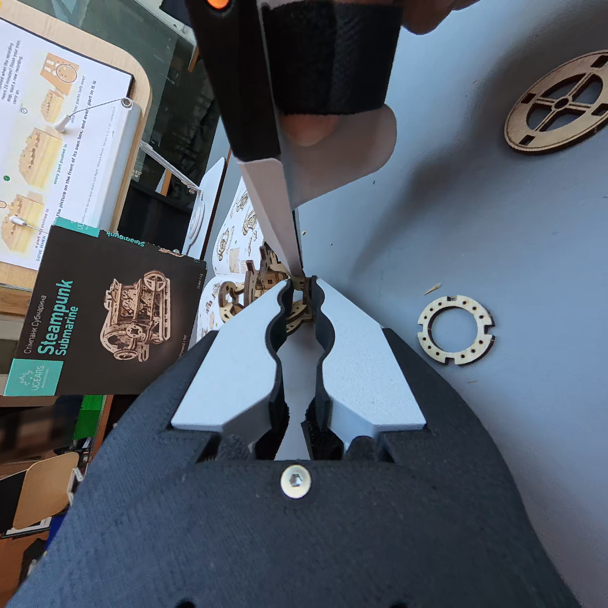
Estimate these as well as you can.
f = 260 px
Say which is more distant from the camera: the spoked wooden disc at (559,105) or the kit box at (98,312).
the kit box
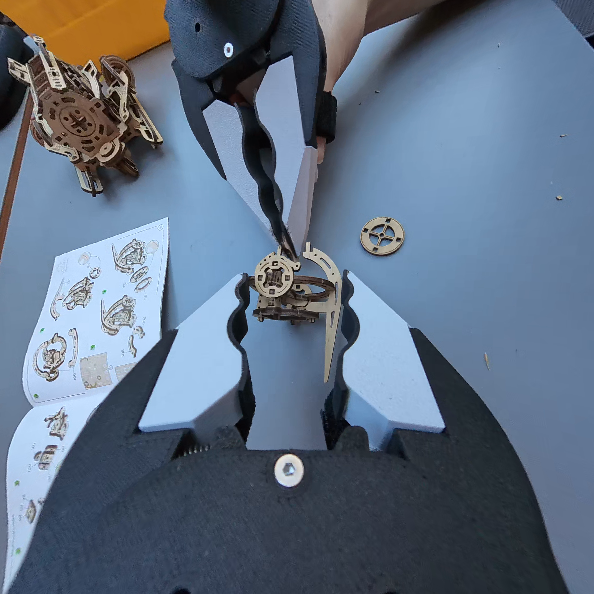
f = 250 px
Say which is more distant from the camera: the open instruction booklet at (93,308) or the grey table at (466,289).
the open instruction booklet
